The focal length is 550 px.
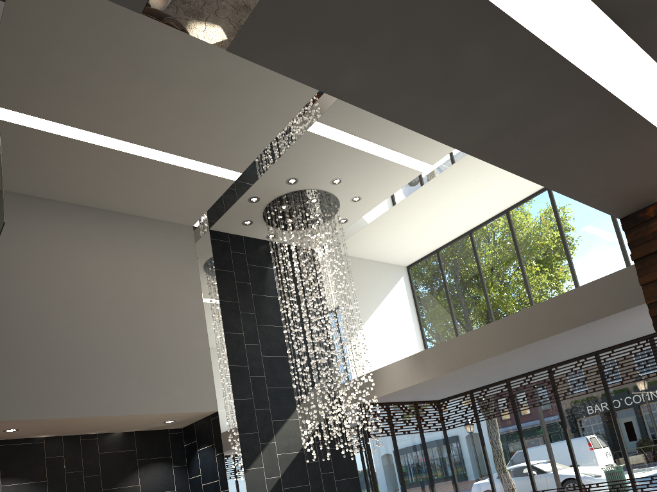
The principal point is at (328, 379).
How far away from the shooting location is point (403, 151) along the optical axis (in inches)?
320

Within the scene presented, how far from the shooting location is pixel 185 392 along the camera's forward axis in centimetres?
825

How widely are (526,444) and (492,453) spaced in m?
0.76

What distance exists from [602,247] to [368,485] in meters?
5.70

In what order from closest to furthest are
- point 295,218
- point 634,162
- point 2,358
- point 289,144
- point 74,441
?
point 634,162 → point 2,358 → point 289,144 → point 74,441 → point 295,218

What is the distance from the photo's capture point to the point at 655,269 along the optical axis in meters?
3.79

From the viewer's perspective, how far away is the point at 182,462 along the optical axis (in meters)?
9.30

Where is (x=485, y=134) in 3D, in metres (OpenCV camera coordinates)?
(0.76, -1.18, 2.67)

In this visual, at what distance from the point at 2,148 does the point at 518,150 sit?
636 centimetres

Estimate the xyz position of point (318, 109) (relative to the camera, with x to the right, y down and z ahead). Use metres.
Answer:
(-0.12, -3.38, 6.92)

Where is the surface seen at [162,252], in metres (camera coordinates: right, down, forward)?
(-2.59, -1.97, 8.65)

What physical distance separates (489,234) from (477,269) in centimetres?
71

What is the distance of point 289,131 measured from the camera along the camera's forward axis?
724cm

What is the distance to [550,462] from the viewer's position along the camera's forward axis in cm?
992

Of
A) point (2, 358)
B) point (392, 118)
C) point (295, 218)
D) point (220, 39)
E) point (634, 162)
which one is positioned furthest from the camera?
point (295, 218)

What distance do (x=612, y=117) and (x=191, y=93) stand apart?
5038mm

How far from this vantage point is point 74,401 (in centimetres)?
722

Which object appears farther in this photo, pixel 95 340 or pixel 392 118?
pixel 95 340

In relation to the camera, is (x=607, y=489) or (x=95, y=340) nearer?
(x=95, y=340)

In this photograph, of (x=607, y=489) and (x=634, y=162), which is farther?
(x=607, y=489)

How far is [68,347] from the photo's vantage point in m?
7.37

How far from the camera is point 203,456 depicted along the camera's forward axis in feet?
29.1

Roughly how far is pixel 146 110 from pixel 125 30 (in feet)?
3.65
